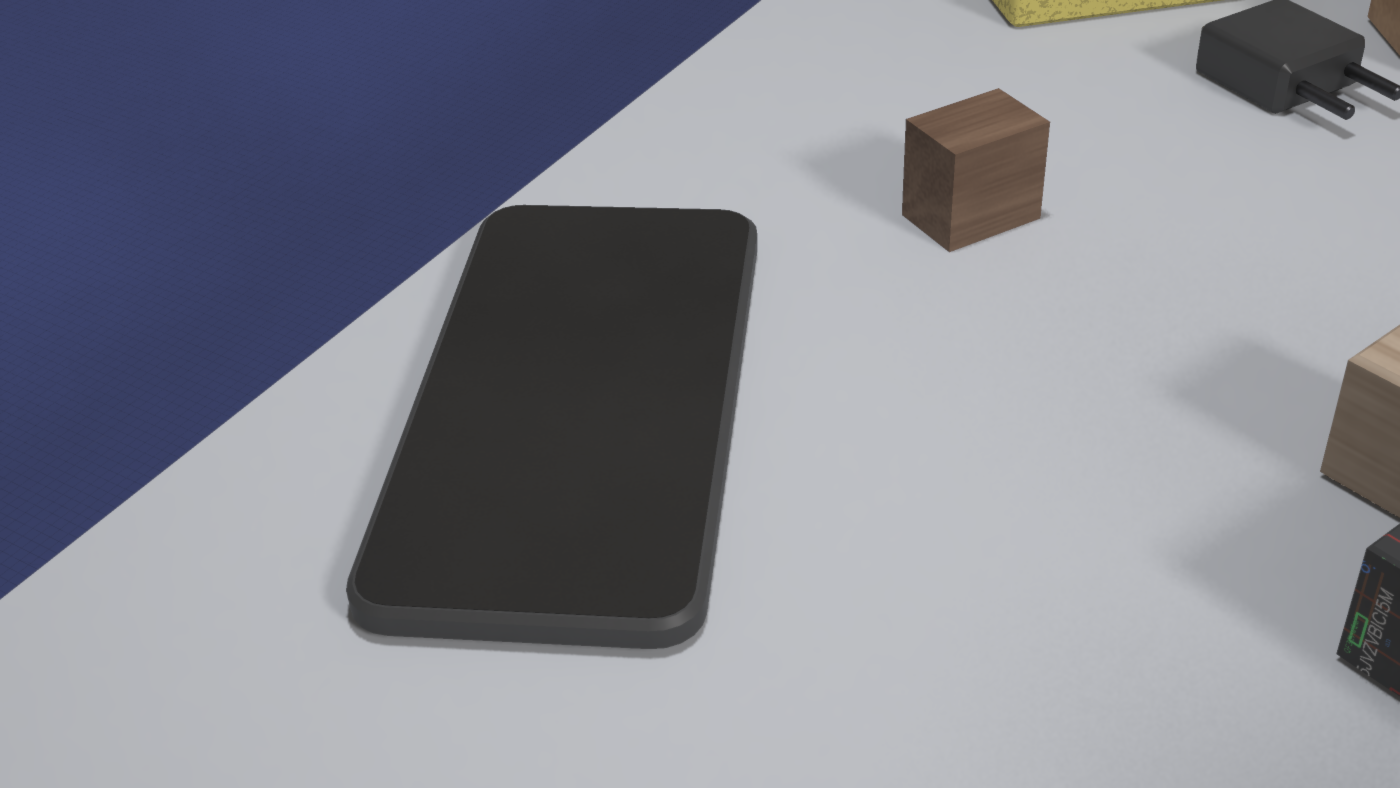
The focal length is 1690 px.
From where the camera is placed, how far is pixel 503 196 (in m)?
2.043

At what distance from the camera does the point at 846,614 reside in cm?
33.5

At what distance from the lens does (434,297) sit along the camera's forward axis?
42.7 centimetres

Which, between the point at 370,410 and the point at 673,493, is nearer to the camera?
the point at 673,493

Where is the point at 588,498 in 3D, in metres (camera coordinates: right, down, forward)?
(-0.023, 0.022, 0.353)

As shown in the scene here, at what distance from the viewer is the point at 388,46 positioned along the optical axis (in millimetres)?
2366

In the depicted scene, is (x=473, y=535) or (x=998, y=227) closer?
(x=473, y=535)

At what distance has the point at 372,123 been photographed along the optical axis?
86.45 inches

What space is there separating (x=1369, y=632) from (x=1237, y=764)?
0.036 meters

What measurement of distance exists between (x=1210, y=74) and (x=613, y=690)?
0.930 feet

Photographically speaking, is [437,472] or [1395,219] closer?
[437,472]

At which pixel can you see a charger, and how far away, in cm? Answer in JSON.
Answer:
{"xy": [1287, 58], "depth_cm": 47.4}

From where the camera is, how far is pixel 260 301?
188.9 centimetres

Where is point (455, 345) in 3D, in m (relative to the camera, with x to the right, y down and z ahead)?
(-0.057, -0.011, 0.396)

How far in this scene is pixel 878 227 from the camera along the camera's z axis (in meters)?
0.444

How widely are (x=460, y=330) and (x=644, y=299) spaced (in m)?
0.045

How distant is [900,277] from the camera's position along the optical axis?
42.5 cm
